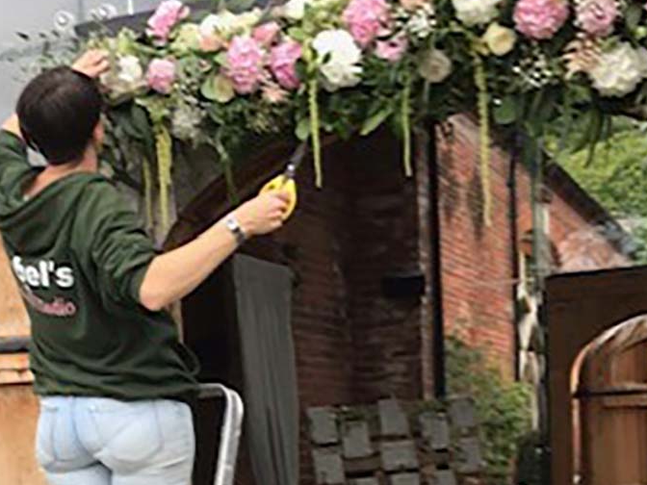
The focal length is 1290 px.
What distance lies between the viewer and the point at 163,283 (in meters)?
2.25

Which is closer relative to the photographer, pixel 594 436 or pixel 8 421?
pixel 8 421

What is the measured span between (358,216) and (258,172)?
4.04 metres

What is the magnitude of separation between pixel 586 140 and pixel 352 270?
14.8 ft

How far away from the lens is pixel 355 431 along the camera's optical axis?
6.45m

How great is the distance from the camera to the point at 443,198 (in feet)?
25.2

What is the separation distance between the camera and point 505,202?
875cm

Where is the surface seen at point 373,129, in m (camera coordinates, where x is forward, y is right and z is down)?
(3.05, 0.12, -0.27)

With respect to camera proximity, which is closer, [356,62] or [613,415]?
[356,62]

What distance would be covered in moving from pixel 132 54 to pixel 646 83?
1.25 metres

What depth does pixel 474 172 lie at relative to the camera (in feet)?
27.0

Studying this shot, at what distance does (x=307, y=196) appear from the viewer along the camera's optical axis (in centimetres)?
687

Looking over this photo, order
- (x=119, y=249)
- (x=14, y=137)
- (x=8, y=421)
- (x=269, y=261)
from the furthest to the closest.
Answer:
(x=269, y=261)
(x=8, y=421)
(x=14, y=137)
(x=119, y=249)

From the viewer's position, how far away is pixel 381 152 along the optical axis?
746cm

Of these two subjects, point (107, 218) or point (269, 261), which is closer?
point (107, 218)

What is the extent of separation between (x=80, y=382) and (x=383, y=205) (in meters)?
5.03

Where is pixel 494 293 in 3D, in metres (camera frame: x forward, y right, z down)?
(8.67, 1.14, 0.34)

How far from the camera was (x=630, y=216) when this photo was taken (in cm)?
881

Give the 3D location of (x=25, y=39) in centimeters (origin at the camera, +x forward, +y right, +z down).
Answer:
(357, -83, -57)

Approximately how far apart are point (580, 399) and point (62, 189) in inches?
241

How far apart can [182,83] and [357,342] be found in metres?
4.44

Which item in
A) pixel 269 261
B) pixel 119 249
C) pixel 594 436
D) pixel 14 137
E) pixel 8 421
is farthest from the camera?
pixel 594 436

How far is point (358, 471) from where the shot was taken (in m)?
6.44
